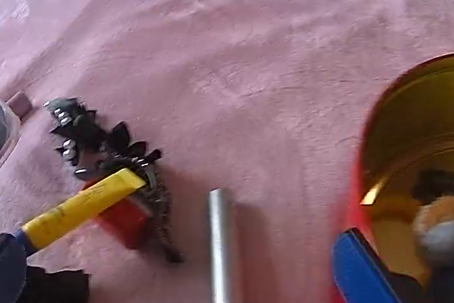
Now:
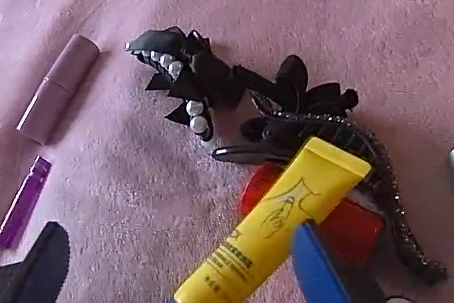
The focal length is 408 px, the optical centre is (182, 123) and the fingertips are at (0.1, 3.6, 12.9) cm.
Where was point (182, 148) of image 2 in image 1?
[60, 169]
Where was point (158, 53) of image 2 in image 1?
[60, 111]
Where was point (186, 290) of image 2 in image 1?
[29, 224]
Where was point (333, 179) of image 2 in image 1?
[120, 187]
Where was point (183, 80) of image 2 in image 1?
[67, 128]
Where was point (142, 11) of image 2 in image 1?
[66, 86]
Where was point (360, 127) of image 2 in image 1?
[151, 167]
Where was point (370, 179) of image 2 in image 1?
[150, 196]
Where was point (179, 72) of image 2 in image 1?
[66, 123]
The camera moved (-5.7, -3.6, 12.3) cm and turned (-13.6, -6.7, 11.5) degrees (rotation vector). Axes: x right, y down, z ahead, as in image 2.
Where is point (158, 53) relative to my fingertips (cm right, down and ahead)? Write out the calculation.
In image 1: (60, 111)
Lens distortion: too large to triangulate
Estimated depth ~ 20.1 cm
Right of the camera = (x - centre x) * depth / focal length = (158 - 182) * 20.1 / 408 = -1.2 cm
Down from the camera = (y - centre y) * depth / focal length = (53 - 123) * 20.1 / 408 = -3.4 cm
From the fingertips = (right, down, depth) - fingertips = (-1.2, -3.4, 20.1) - (0.1, 3.6, 12.9) = (-1.3, -7.0, 7.2) cm
Between the fingers? no
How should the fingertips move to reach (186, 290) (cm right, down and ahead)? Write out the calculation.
In image 1: (29, 224)
Lens distortion: noticeable, but triangulation still works here
Corrected for the turn = (29, 224) rotated by (13.6, 6.7, -11.5) degrees = (98, 146)
Parallax in y = 146 - 290 = -144 px
Pixels from centre = 146 - 123 = 23 px
Depth = (focal length * move down - pixels from centre * move ahead) / parallax = (408 * (-3.6) - 23 * 12.3) / (-144) = (-1468.8 - 282.9) / (-144) = -1751.7 / (-144) = 12.2 cm
Right of the camera ~ 0.1 cm
Down from the camera ~ 5.3 cm
From the fingertips = (right, down, depth) - fingertips = (0.1, 5.3, 12.2) - (0.1, 3.6, 12.9) = (0.0, 1.7, -0.7) cm
Between the fingers? maybe
